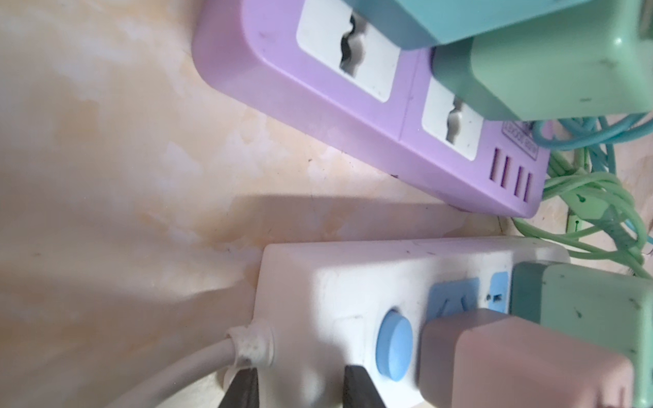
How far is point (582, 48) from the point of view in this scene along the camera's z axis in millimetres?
81

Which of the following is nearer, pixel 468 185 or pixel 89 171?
pixel 89 171

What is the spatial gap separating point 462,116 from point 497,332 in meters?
0.067

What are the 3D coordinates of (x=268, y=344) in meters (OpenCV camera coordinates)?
(-0.017, 0.038, 0.102)

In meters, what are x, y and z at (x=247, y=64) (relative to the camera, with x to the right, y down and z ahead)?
(-0.019, -0.030, 0.078)

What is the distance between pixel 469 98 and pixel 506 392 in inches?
3.23

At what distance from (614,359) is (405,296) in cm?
5.6

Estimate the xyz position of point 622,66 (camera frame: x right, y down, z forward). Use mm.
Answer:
(66, -29, 83)

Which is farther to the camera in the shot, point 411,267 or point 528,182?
point 528,182

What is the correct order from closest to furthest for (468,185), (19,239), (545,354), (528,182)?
1. (19,239)
2. (545,354)
3. (468,185)
4. (528,182)

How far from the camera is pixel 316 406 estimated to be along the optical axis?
0.307 ft

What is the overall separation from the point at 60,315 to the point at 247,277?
5.0 centimetres

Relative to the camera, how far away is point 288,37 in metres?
0.077

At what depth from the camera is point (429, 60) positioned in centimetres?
10.9

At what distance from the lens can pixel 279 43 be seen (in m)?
0.076

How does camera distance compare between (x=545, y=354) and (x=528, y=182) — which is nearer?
(x=545, y=354)

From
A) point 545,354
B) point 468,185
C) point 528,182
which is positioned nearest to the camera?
point 545,354

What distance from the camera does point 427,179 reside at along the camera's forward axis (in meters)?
0.137

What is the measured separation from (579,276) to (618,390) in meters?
0.056

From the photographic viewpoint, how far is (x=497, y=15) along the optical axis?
0.251 feet

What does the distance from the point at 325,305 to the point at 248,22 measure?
0.067 meters

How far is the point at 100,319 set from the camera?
0.279 feet

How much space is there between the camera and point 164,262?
93 mm
